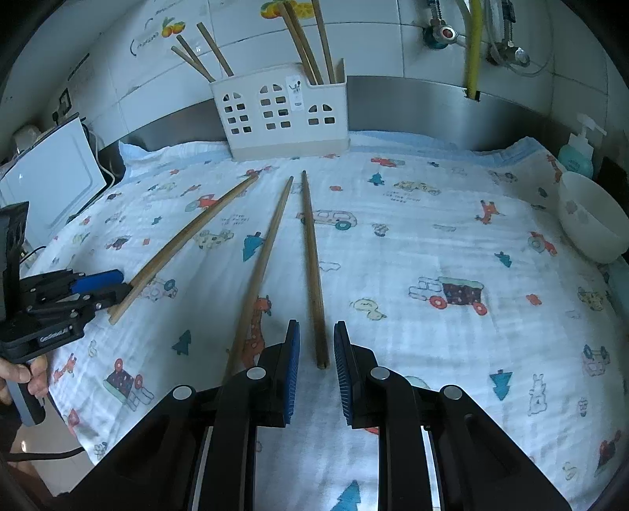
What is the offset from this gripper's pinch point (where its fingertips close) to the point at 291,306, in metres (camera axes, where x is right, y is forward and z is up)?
(-0.015, 0.025, 0.011)

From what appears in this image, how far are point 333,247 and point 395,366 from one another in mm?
102

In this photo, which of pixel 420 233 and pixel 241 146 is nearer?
pixel 420 233

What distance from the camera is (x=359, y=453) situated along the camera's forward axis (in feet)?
0.291

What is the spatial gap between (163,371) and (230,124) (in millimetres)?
339

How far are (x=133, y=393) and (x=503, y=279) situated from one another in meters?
0.280

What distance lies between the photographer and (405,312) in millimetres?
140

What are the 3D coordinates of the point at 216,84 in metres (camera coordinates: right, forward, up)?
(-0.139, 0.251, 0.260)

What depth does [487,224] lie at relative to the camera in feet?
0.609

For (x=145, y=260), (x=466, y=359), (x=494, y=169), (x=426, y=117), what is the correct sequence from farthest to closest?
(x=426, y=117)
(x=494, y=169)
(x=145, y=260)
(x=466, y=359)

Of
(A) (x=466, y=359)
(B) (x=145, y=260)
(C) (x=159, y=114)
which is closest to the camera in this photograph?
(A) (x=466, y=359)

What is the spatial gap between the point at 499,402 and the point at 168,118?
65.7 centimetres

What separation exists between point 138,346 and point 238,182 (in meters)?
0.230

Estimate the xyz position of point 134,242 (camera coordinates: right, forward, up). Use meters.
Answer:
(-0.220, 0.239, 0.031)

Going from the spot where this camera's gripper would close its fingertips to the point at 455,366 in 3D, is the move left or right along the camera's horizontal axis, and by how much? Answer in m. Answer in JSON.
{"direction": "right", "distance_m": 0.078}

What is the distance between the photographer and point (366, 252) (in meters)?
0.179

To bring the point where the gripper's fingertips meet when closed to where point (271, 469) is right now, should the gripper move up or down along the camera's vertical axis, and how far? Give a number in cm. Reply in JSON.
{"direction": "down", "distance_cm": 6.2}

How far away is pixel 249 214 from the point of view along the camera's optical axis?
0.231m

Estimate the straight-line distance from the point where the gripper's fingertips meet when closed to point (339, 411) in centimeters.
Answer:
4.4

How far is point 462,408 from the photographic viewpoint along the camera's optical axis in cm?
5.5

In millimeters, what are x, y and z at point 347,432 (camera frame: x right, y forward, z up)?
(17, 97, -80)

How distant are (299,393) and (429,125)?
16.81 inches

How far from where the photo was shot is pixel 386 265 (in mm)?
168

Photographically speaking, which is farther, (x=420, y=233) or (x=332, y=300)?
(x=420, y=233)

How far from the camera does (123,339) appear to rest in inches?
5.72

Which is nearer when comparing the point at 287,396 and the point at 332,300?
the point at 287,396

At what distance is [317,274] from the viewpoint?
166 millimetres
